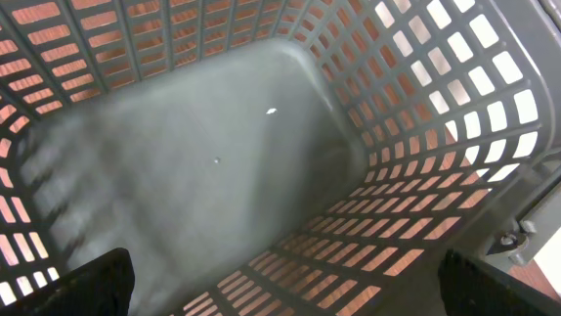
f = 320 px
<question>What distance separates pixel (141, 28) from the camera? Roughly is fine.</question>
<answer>27 cm.</answer>
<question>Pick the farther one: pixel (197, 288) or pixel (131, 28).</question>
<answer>Pixel (197, 288).</answer>
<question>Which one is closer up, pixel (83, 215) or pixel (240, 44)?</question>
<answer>Pixel (83, 215).</answer>
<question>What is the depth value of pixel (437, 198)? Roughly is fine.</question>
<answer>23 cm.</answer>
